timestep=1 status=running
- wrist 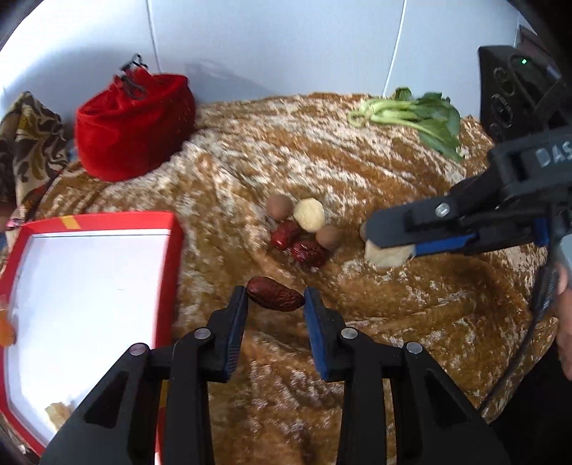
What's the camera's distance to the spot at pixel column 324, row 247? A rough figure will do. Close to 175 millimetres.
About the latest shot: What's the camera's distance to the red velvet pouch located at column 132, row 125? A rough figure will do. It's roughly 170 millimetres from the lens.
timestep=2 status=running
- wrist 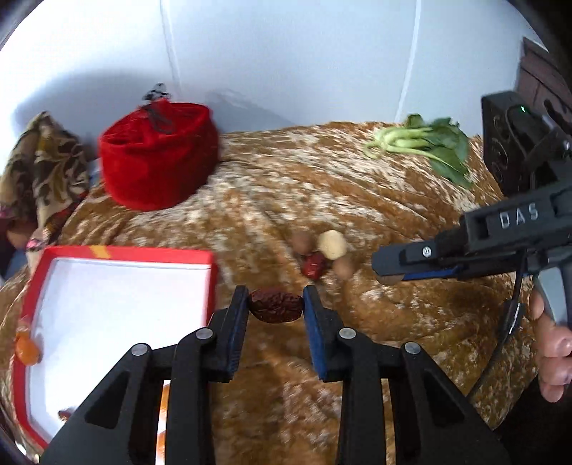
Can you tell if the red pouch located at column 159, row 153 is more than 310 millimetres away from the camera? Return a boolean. False
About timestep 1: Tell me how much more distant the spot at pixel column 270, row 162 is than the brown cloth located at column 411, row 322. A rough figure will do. That's about 88 millimetres.
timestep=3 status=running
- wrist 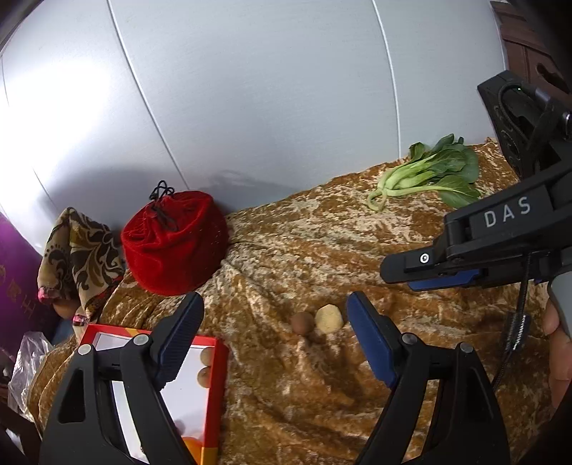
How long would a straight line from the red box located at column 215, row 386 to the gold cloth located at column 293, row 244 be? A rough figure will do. Around 189 millimetres.
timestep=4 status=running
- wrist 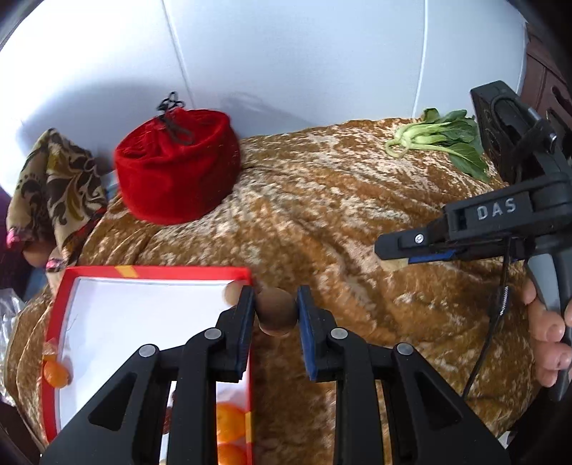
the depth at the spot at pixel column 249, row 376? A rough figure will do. Around 127 millimetres.
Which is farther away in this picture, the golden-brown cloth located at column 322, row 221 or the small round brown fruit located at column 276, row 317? The golden-brown cloth is the more distant one.
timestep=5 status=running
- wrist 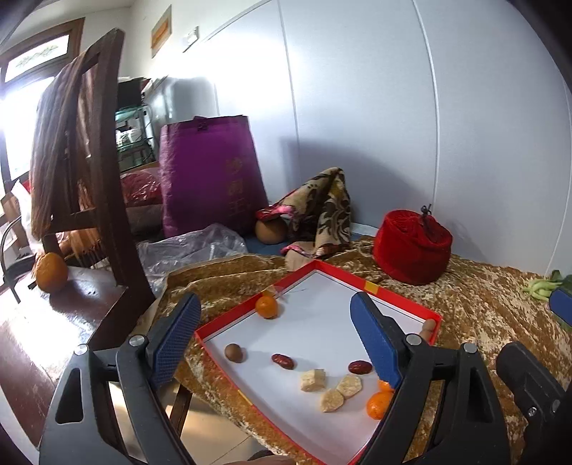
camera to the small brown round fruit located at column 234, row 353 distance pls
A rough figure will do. Roughly 253 millimetres.
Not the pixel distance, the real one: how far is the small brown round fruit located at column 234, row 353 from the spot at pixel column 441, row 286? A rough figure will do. Roughly 379 millimetres in a straight line.
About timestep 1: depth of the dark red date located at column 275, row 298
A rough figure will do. The depth is 114 millimetres.
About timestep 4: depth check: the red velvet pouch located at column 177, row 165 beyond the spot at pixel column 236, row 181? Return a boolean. False
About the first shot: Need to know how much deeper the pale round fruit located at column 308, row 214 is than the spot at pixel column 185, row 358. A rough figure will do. 121 millimetres.
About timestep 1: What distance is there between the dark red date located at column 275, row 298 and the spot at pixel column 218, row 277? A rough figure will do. Around 63 millimetres, point to point.
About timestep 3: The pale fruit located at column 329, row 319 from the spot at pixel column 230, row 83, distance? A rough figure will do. Roughly 330 millimetres in a straight line.
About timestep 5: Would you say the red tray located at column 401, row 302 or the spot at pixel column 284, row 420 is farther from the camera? The red tray located at column 401, row 302.
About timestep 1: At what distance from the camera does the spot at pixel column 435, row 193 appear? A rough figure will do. The camera is 211 millimetres from the spot at pixel column 435, row 193.
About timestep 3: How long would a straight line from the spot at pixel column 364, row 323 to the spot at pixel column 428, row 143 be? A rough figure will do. My estimate is 406 millimetres.
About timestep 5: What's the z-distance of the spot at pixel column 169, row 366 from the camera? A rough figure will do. The camera is 69 millimetres from the spot at pixel column 169, row 366.
